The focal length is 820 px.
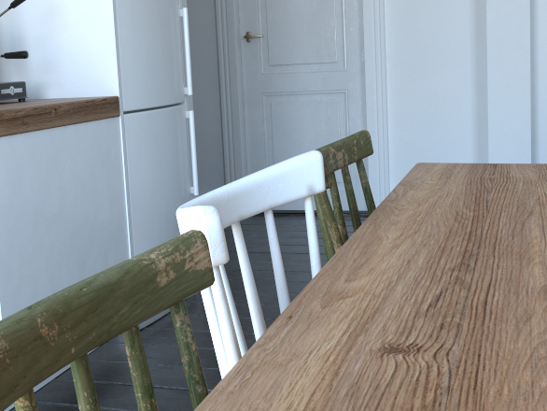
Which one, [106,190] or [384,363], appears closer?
[384,363]

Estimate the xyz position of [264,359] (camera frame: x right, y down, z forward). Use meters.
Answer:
(-0.01, 0.13, 0.73)

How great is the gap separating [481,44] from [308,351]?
422 cm

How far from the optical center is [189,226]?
832 millimetres

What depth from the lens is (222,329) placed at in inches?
33.3

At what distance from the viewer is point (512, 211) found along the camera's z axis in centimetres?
135

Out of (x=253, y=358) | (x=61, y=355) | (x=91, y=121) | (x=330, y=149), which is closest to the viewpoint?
(x=61, y=355)

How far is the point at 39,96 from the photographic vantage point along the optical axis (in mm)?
2990

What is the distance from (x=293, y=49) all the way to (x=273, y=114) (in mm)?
428

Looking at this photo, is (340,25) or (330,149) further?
(340,25)

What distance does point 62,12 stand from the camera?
2.90 m

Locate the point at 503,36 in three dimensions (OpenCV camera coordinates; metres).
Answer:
(1.24, -0.91, 4.44)

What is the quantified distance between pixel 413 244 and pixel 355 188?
156 inches

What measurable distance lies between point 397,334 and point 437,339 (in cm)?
4

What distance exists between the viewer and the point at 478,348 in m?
0.74

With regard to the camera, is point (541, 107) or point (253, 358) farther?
point (541, 107)

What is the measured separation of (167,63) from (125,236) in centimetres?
73

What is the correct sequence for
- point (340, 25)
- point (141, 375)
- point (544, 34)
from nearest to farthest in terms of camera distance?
point (141, 375), point (544, 34), point (340, 25)

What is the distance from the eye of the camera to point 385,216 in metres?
1.34

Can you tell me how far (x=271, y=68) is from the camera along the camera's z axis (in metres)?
5.11

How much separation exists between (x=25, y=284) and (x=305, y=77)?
118 inches

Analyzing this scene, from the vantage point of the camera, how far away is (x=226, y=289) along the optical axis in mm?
1043

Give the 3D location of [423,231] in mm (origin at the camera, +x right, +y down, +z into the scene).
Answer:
(221, 37, 1223)
